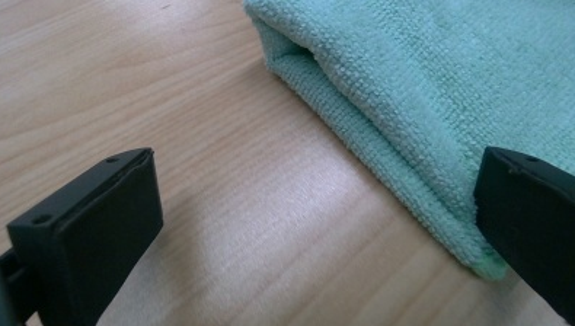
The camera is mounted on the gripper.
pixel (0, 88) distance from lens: 12.8 cm.
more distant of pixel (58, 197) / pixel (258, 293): Pixel (258, 293).
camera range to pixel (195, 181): 10.8 cm.
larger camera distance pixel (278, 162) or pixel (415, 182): Pixel (278, 162).
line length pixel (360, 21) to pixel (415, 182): 5.3 cm.
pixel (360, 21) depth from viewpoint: 9.8 cm.
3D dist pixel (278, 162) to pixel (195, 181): 2.9 cm.
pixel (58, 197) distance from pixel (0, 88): 10.2 cm.
